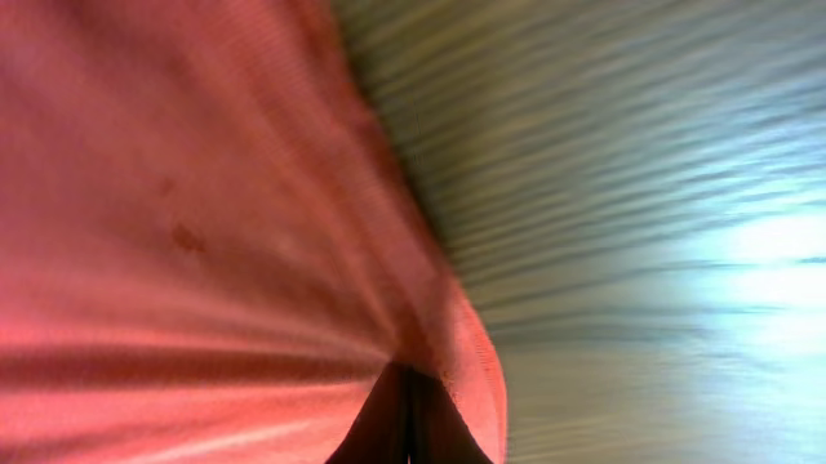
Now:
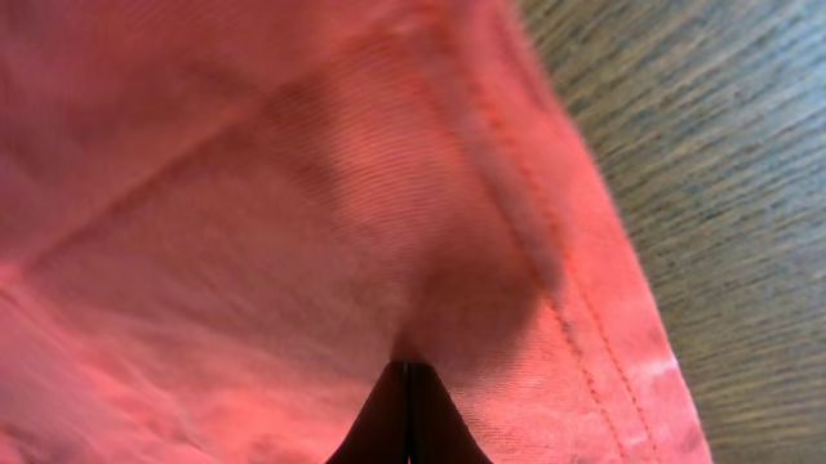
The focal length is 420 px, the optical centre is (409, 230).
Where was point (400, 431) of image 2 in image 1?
on the gripper
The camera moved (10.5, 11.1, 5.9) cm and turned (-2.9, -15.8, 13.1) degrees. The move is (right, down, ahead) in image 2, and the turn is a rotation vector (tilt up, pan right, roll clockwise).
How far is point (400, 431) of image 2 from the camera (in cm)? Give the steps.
Same point in image 1: it moves with the camera, so can't triangulate
Depth by eye ≈ 6.3 cm
